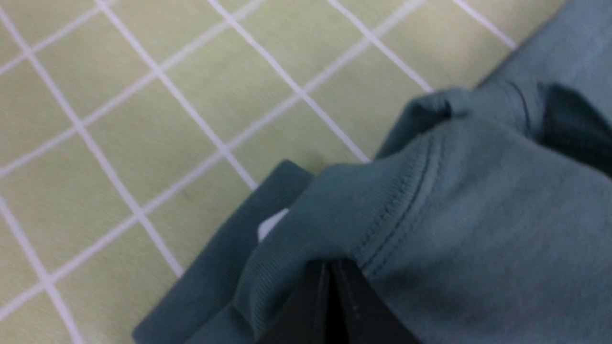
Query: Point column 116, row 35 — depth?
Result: Roughly 8.5 inches from the viewpoint.
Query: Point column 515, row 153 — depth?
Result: Roughly 4.5 inches from the viewpoint.
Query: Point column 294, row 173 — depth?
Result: Roughly 6.3 inches from the viewpoint.
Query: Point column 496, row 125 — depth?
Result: Roughly 4.7 inches from the viewpoint.
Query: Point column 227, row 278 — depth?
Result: Roughly 5.8 inches from the viewpoint.
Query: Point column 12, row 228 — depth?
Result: Roughly 6.8 inches from the viewpoint.
